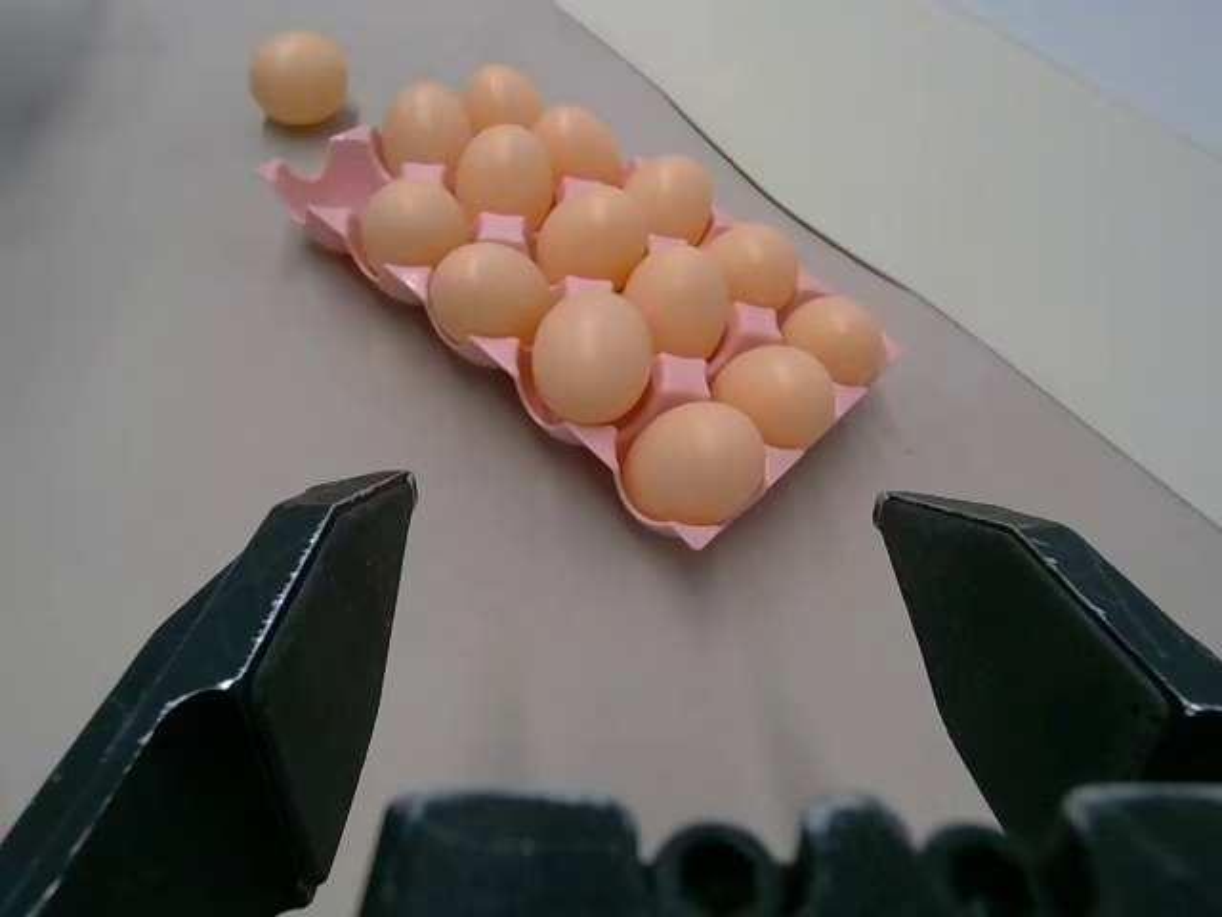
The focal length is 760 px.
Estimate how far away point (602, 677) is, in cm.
21.9
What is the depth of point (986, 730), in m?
0.08
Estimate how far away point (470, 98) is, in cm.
33.8
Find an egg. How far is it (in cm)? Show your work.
Pixel: (592, 354)
Endpoints: (590, 293), (590, 423)
Apparent size = 423 − 293 = 130 px
Actual size ≈ 4.3 cm
Depth = focal length × actual size / apparent size = 760 × 4.3 / 130 = 25.1 cm
